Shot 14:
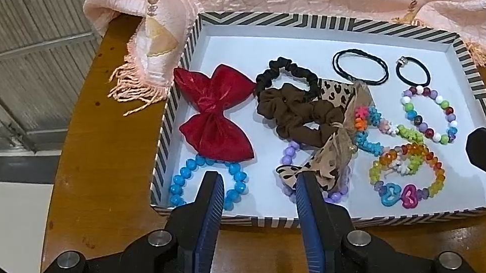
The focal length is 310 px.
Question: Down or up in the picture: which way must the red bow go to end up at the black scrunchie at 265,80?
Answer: up

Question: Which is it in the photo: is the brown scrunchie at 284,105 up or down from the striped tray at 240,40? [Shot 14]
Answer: down

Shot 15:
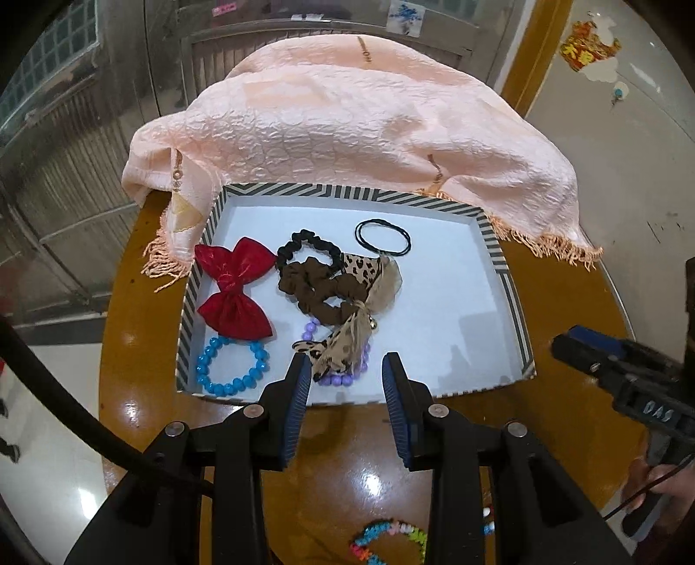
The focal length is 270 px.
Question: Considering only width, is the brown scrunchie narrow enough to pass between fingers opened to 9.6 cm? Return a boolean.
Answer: true

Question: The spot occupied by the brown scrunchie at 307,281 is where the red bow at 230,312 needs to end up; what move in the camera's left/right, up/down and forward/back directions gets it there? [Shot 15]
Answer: right by 6.4 cm, then up by 2.7 cm, then forward by 2.7 cm

